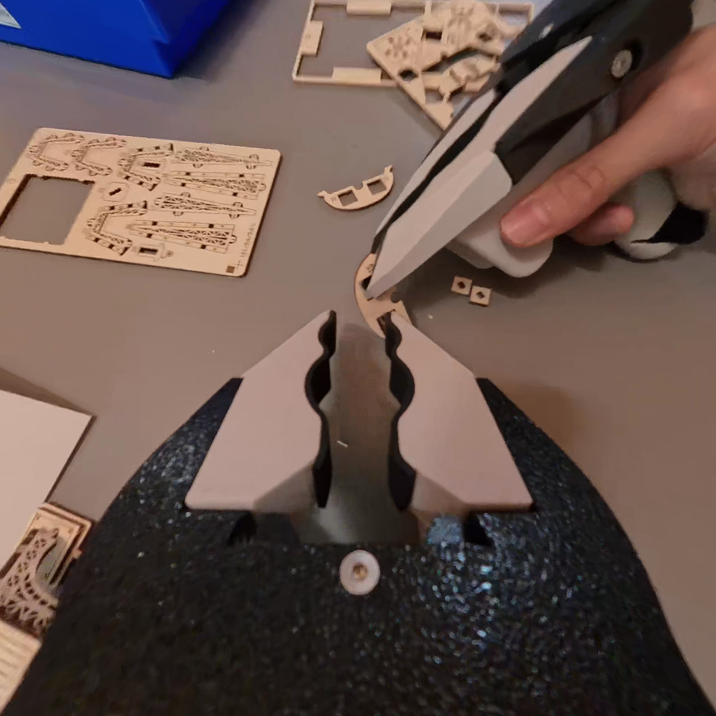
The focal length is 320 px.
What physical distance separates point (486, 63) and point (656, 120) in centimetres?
16.7

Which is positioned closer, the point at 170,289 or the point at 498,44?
the point at 170,289

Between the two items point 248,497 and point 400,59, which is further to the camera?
point 400,59

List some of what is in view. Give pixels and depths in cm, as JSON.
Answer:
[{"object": "laser-cut wooden sheet", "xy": [130, 201], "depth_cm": 19.4}, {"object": "blue box", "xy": [113, 8], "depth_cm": 18.9}]

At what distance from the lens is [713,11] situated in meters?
0.208

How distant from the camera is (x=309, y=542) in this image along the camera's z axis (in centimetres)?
14.0

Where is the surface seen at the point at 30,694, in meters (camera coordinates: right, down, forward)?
(-0.042, 0.044, 0.044)

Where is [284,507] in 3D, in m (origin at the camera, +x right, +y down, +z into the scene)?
(-0.015, 0.031, 0.068)

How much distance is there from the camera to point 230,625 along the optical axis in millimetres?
46

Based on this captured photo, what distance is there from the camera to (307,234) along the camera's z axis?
185 millimetres

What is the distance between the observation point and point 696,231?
153 mm

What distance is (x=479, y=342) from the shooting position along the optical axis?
16.3 centimetres

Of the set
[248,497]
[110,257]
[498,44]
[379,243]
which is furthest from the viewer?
[498,44]

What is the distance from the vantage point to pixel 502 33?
0.218 meters

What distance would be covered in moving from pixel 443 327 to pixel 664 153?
0.325ft

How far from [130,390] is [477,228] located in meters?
0.176

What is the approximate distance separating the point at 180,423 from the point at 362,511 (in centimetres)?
9.4

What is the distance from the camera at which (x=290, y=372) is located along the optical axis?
9.8 centimetres
